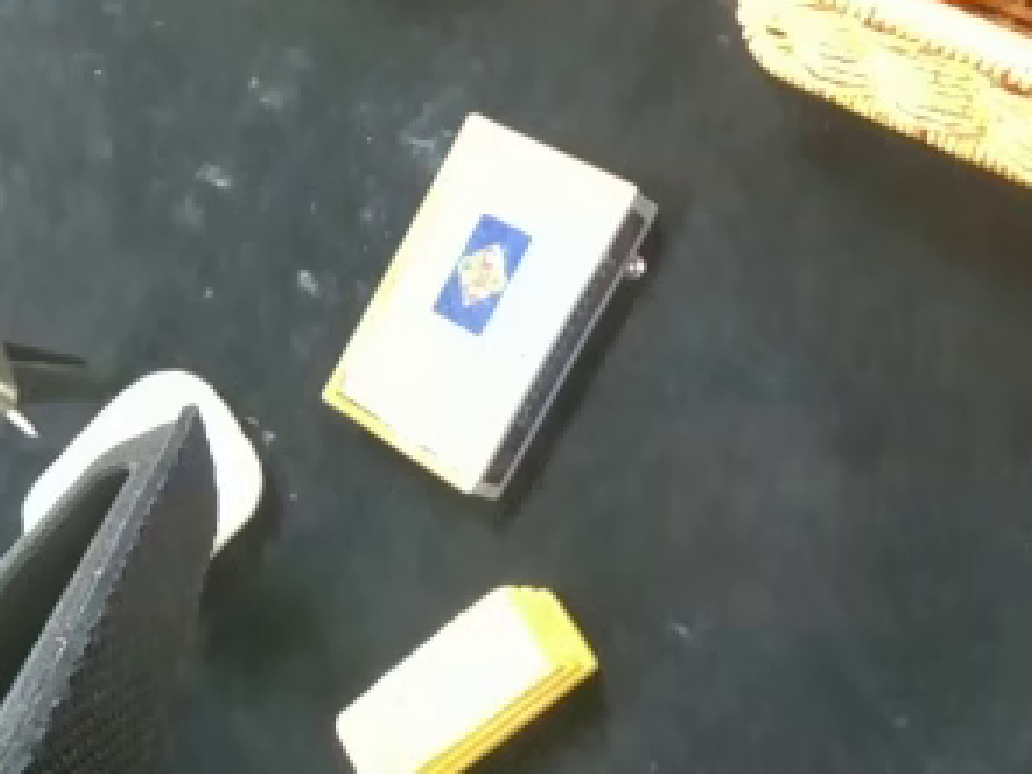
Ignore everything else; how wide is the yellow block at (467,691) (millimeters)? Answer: 34 mm
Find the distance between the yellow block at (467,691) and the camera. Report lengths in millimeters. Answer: 302 mm
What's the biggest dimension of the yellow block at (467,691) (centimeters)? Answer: 7.3 cm
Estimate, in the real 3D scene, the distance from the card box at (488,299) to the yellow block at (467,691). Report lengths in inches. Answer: 4.5 in
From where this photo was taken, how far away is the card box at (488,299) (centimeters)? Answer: 33.1 cm
